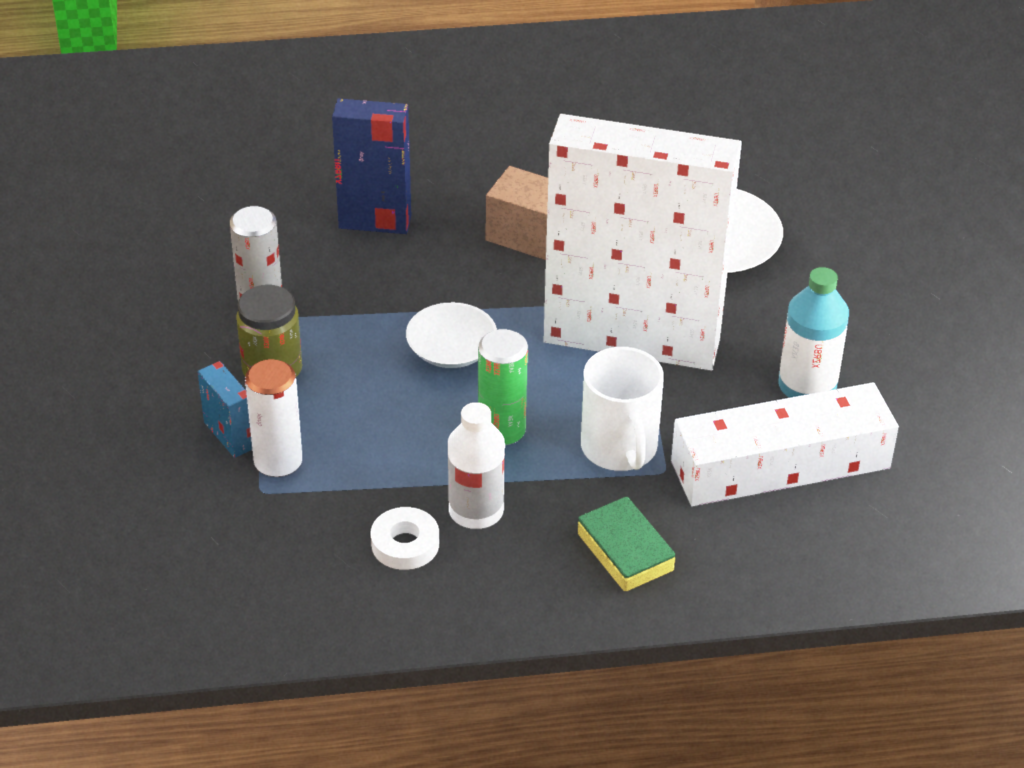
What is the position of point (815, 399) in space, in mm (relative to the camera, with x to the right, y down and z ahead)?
(332, 17, 2302)

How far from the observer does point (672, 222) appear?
2.292 meters

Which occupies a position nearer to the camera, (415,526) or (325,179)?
(415,526)

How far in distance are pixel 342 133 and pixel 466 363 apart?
0.330 metres

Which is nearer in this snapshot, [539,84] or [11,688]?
[11,688]

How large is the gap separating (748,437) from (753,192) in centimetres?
50.9

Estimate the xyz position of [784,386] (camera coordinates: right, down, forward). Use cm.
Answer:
(31.1, 0.3, 239.7)

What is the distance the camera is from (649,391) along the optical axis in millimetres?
2320

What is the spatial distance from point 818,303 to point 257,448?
0.633 meters

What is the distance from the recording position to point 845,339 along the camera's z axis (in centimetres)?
247.0

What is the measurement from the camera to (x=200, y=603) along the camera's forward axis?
2.170 metres

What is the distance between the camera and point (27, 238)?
258.5 centimetres

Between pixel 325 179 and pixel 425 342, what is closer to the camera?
pixel 425 342

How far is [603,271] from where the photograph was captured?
7.752 feet

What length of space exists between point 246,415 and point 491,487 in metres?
0.289

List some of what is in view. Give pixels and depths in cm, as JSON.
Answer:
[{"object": "mug", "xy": [626, 420], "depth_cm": 225.8}]

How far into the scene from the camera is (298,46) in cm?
288.5

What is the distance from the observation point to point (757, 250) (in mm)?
2571
